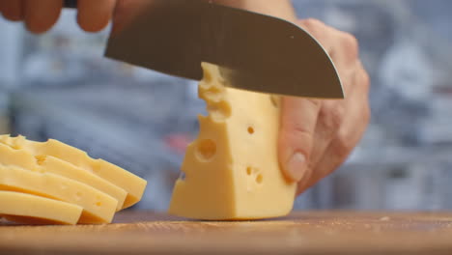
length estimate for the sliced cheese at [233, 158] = 8.8 centimeters
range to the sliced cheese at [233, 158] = 47.7 centimeters
